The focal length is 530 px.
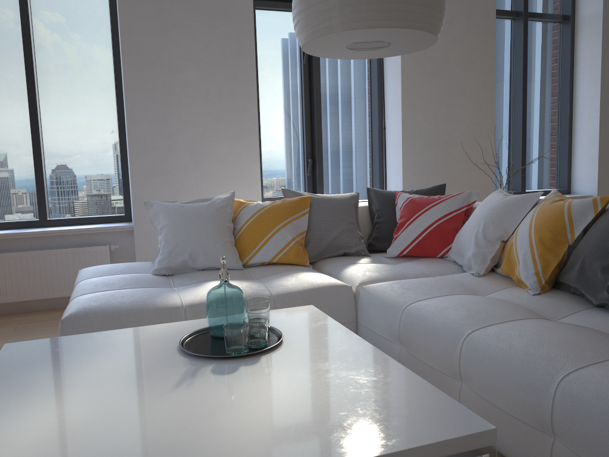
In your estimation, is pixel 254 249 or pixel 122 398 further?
pixel 254 249

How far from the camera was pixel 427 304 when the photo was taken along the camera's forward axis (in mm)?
2150

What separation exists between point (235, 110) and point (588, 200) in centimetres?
272

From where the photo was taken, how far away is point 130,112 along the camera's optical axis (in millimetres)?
3883

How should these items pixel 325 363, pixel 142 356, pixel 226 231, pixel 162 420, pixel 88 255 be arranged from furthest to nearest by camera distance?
pixel 88 255, pixel 226 231, pixel 142 356, pixel 325 363, pixel 162 420

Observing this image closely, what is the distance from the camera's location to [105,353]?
5.32ft

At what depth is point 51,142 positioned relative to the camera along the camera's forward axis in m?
4.14

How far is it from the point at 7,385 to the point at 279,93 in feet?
12.3

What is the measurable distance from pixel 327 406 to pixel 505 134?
16.5ft

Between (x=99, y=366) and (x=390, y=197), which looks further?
(x=390, y=197)

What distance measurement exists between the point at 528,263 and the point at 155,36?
3054 millimetres

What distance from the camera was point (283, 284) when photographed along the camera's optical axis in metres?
2.59

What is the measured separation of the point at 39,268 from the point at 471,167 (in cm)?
375

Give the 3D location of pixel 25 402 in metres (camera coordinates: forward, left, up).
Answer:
(1.29, 0.68, -0.42)

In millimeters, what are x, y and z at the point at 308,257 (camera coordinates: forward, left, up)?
(3079, -23, -168)

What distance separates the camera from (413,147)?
4702mm

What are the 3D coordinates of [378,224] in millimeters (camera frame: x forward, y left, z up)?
(3446, -484, 25)

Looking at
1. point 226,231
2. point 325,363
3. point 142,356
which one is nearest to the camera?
point 325,363

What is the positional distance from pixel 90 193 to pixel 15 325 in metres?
1.20

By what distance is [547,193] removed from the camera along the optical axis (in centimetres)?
569

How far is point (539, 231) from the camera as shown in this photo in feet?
7.51

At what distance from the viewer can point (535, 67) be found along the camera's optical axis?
5634 millimetres
